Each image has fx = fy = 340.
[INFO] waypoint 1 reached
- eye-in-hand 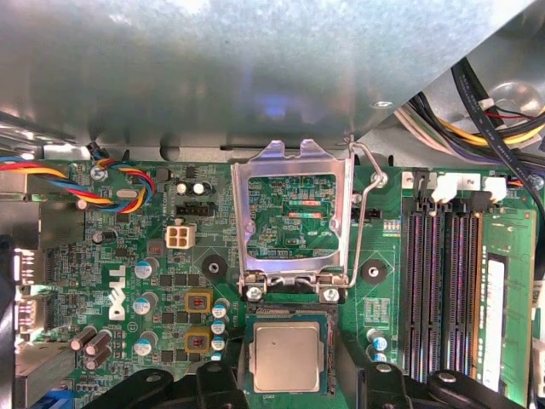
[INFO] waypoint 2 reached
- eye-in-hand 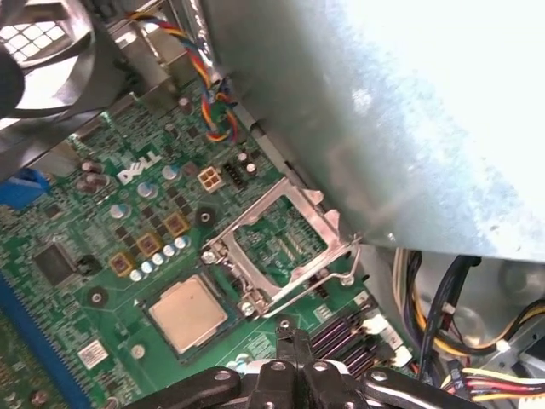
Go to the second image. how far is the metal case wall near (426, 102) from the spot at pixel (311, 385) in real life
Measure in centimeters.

8.5 centimetres

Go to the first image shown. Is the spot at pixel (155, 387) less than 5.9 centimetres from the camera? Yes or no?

no

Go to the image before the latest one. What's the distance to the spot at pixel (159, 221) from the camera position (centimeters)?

16.0 centimetres

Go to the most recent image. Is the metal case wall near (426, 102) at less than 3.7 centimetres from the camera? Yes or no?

no

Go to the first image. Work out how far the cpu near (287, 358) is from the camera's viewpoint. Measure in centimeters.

15.0 centimetres

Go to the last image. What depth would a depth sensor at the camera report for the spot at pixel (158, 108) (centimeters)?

18.8 centimetres

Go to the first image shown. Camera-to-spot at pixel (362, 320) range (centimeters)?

15.9 centimetres

